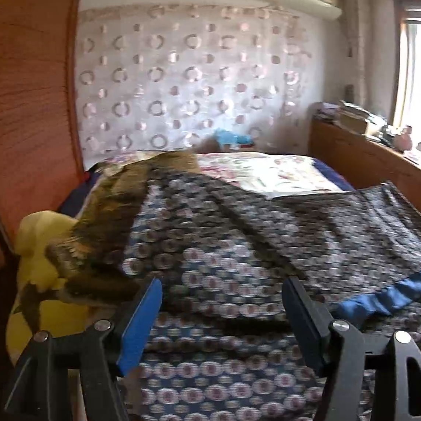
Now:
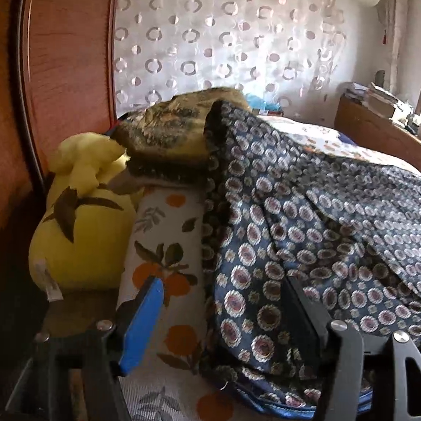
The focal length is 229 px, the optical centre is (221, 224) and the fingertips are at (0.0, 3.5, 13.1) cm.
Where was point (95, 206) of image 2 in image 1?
[57, 300]
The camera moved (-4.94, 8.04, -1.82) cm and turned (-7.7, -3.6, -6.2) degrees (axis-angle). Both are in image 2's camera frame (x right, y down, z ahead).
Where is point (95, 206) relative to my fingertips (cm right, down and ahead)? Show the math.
In image 1: (57, 300)
Lens distortion: too large to triangulate
Depth ≈ 30.9 cm
Right of the camera ≈ -19.0 cm
Down from the camera ≈ -2.8 cm
From the fingertips = (right, down, depth) - fingertips = (-19.0, -2.8, 30.9) - (0.0, 3.5, 13.1) = (-19.0, -6.3, 17.8) cm
Between the fingers? no
